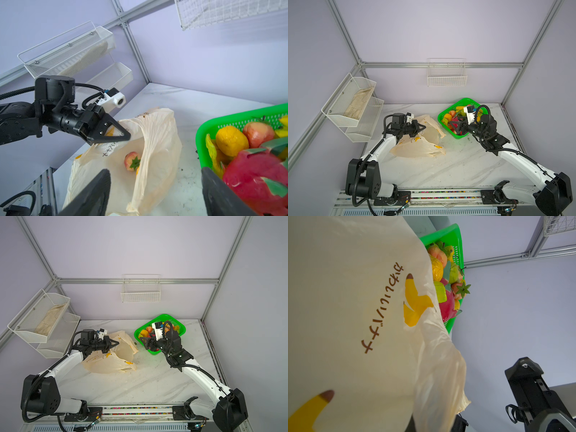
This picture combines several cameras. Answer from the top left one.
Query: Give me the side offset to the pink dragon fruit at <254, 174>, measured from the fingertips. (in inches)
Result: 6.6 right
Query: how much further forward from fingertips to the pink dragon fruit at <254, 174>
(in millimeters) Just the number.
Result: 66
